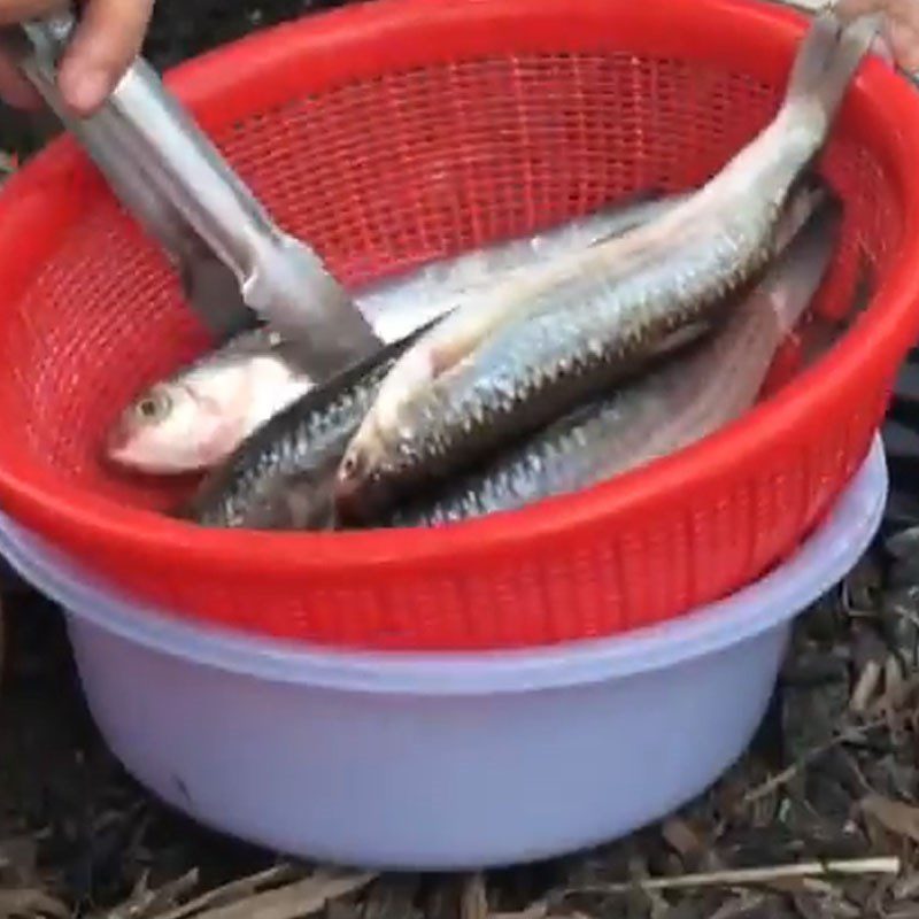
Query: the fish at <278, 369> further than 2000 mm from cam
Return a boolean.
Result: False
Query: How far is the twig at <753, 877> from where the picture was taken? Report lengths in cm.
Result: 109.5 cm
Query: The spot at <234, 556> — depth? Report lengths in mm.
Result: 971 mm
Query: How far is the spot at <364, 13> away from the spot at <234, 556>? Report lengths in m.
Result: 0.277 m
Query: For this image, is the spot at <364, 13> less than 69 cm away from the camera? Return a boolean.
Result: False
